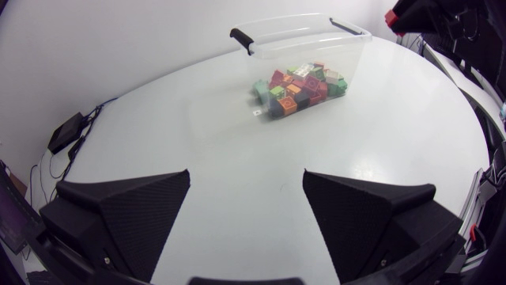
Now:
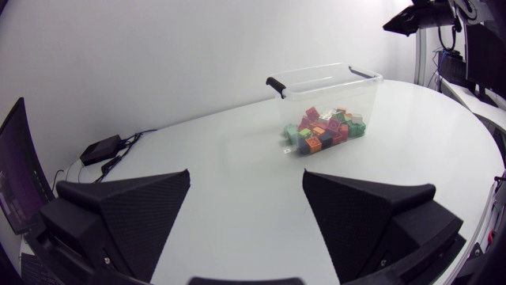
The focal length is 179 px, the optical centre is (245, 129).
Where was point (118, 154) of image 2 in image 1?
[81, 134]
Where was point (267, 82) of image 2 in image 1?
[231, 34]
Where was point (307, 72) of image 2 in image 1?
[280, 22]
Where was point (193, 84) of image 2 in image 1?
[149, 43]
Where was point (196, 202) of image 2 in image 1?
hidden
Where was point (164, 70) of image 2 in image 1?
[117, 32]
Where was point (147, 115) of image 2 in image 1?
[105, 85]
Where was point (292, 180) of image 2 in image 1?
[267, 148]
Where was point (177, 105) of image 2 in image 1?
[135, 68]
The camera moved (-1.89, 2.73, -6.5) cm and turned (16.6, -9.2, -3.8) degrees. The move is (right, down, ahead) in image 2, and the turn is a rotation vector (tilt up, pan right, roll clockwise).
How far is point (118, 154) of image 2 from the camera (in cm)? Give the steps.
Match in image 1: (81, 134)
Lens distortion: too large to triangulate
Depth ≈ 63.8 cm
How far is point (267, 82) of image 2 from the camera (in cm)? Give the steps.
Match in image 1: (231, 34)
Lens distortion: too large to triangulate
Depth ≈ 44.5 cm
